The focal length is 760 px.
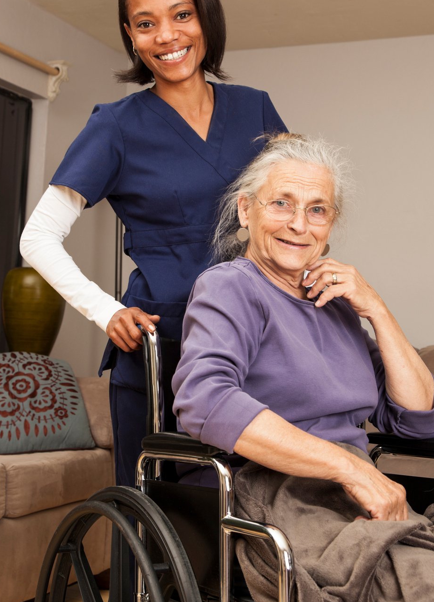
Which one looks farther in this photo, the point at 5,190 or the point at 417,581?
the point at 5,190

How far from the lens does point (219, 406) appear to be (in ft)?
3.93

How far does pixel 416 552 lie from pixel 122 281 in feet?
12.9

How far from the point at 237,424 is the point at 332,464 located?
169 mm

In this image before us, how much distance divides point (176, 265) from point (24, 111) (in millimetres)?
2943

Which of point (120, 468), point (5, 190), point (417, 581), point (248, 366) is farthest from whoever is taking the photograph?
point (5, 190)

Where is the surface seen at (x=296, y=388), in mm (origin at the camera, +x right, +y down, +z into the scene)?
(142, 156, 1356)

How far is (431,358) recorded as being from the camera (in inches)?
138

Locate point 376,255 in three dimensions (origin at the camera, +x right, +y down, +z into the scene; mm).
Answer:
(931, -266, 4436)

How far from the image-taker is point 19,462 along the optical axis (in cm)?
256

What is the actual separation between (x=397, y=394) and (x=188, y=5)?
93cm

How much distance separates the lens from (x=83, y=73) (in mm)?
4582

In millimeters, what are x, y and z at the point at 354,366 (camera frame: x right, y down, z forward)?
(267, 128, 1480)

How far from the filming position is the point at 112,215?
192 inches

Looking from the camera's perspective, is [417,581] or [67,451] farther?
[67,451]

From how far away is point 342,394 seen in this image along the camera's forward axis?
1395 millimetres

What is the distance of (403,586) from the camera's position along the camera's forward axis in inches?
40.5

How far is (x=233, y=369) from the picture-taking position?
1.26m

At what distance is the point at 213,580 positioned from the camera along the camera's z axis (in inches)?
49.6

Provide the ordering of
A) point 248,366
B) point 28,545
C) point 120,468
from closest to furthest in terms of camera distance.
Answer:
point 248,366, point 120,468, point 28,545

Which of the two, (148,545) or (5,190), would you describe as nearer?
(148,545)

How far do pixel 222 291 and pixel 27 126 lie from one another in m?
3.25

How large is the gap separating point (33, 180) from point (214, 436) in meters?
3.36
